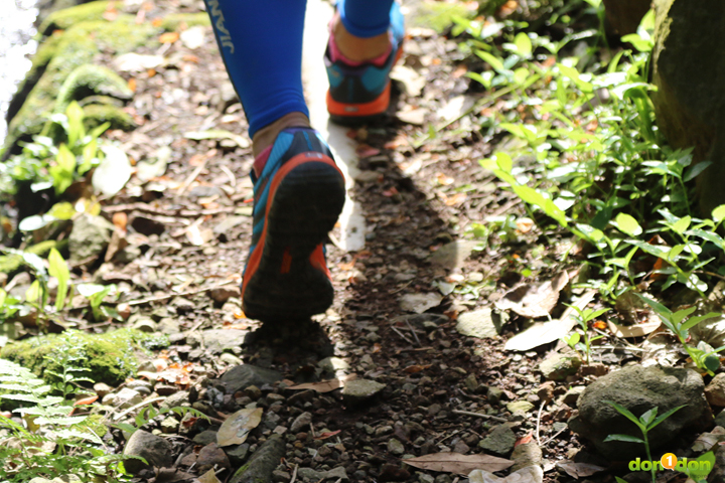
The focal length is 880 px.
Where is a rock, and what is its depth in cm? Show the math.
Location: (637, 403)
Edges: (569, 422), (704, 394)
Apparent size = sqrt((704 - 569)**2 + (422 - 394)**2) = 138 px
Real size ~ 12.8 cm
Distance from the camera = focal length * real size / apparent size = 880 * 12.8 / 138 = 81.6 cm
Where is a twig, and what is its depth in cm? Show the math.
Location: (167, 211)
Edges: (103, 208), (232, 212)
Apparent size = sqrt((232 - 103)**2 + (212 - 208)**2) = 129 px
Real size ~ 18.7 cm
Distance from the camera = focal length * real size / apparent size = 880 * 18.7 / 129 = 127.6 cm
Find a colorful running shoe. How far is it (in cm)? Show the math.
Location: (292, 228)
Edges: (280, 319), (304, 128)
Apparent size = sqrt((304 - 280)**2 + (319 - 128)**2) = 193 px
Real size ~ 20.5 cm
Distance from the camera = focal length * real size / apparent size = 880 * 20.5 / 193 = 93.5 cm
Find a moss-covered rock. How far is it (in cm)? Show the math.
Location: (91, 86)
Edges: (58, 91), (125, 81)
Apparent size = sqrt((125 - 58)**2 + (91 - 81)**2) = 68 px
Real size ~ 11.5 cm
Distance from the camera = focal length * real size / apparent size = 880 * 11.5 / 68 = 148.8 cm
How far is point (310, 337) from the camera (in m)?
1.032
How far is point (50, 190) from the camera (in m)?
1.354
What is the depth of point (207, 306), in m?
1.105
